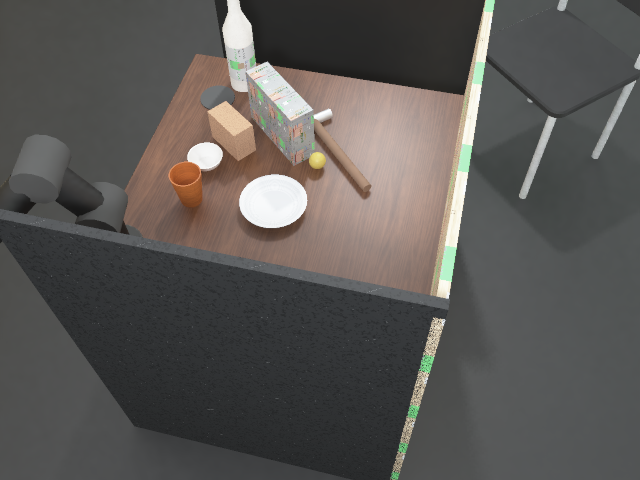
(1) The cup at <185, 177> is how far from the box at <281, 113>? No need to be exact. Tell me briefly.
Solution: Around 0.3m, point to point.
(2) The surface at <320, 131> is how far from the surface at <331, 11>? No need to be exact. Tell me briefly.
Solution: Around 0.5m, point to point.
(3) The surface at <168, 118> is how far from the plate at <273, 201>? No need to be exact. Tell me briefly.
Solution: Around 0.4m, point to point.
